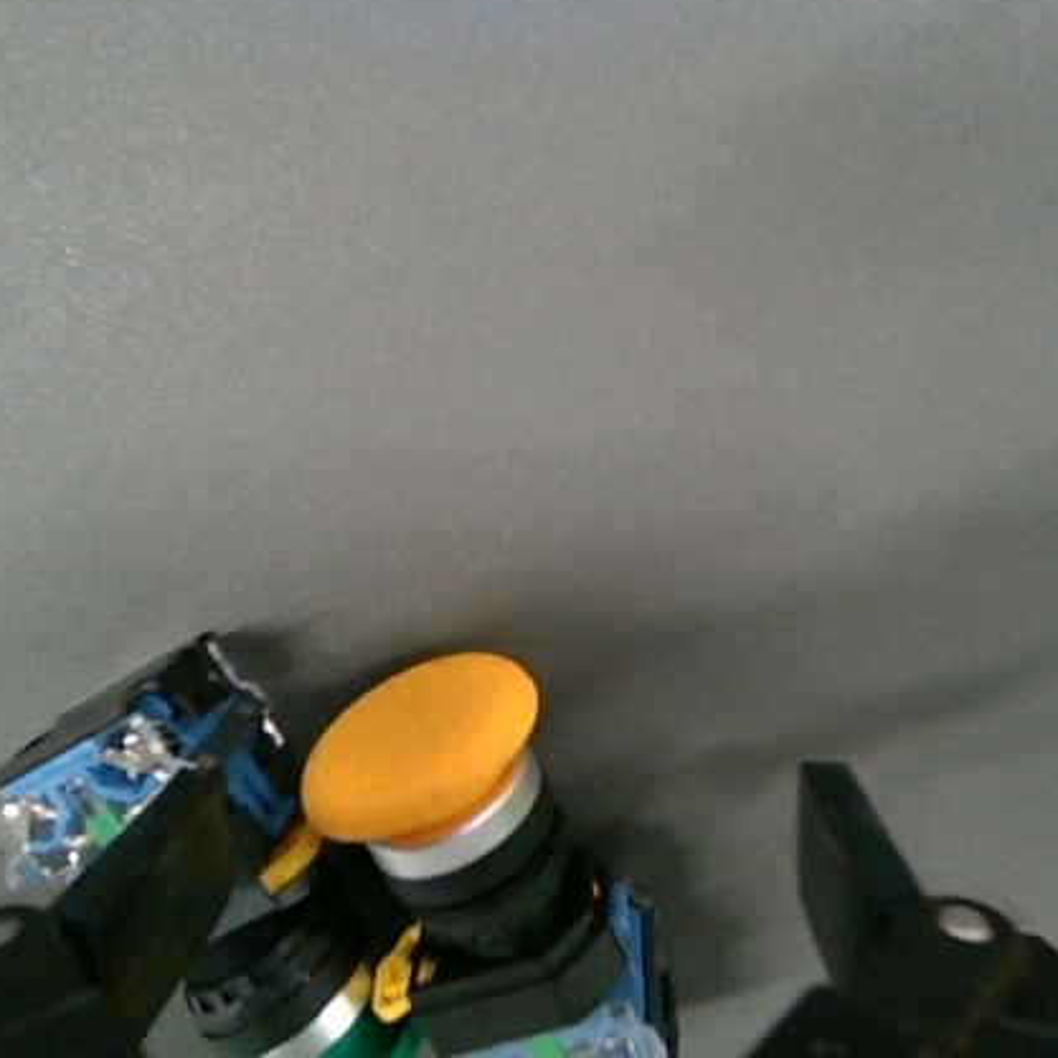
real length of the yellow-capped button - 4.0 centimeters
